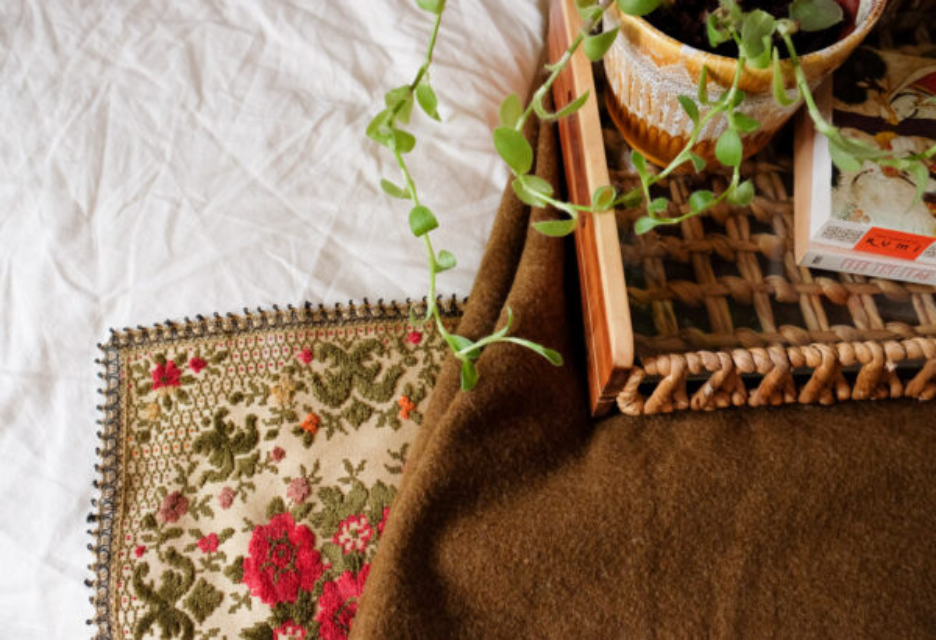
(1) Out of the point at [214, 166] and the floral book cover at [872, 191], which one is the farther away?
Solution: The point at [214, 166] is the farther one.
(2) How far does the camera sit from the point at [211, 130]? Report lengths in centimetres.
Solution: It's 79.2 centimetres away.
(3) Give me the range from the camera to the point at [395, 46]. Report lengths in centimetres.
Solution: Estimated at 82.1 centimetres.
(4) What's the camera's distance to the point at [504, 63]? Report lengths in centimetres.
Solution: The point at [504, 63] sits about 81.6 centimetres away.
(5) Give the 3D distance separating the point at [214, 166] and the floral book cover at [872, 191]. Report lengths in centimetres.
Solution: Close to 53.0 centimetres.
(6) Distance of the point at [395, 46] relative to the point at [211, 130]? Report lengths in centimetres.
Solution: About 18.5 centimetres apart.
